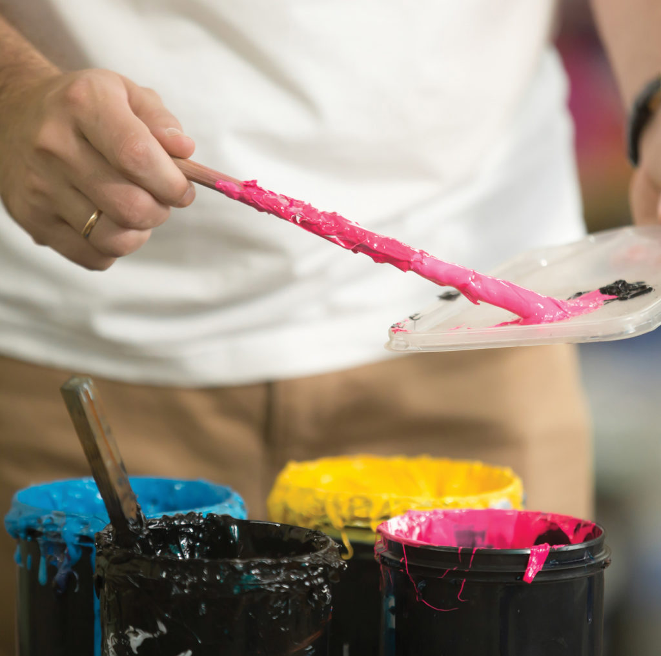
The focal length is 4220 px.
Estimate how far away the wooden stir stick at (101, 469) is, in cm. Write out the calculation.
Opposite edges: (71, 377), (134, 539)
Real span ≈ 8.9 cm
Span in the image = √((134 − 71)² + (539 − 377)²) = 174 px
Distance from the camera = focal length × real span / span in the image = 4220 × 8.9 / 174 = 215.9 cm
